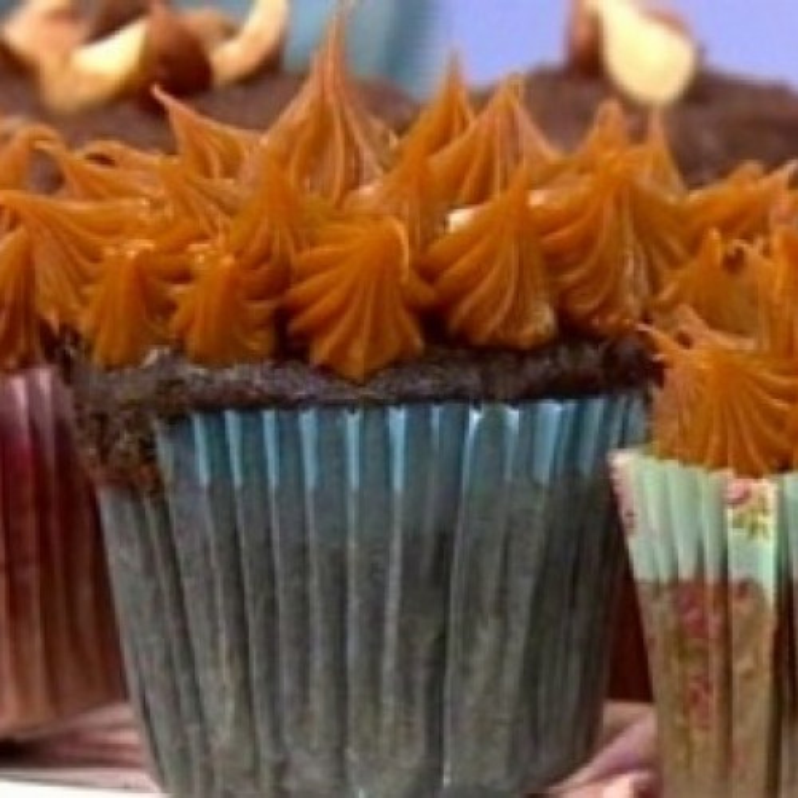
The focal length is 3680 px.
Tell me how far into the scene the frosting swirl at 329,128 sits, measured from the camera. Give it in meters. 0.453 meters.
I'd like the real length of the frosting swirl at 329,128, please. Give it in meters. 0.023 meters.
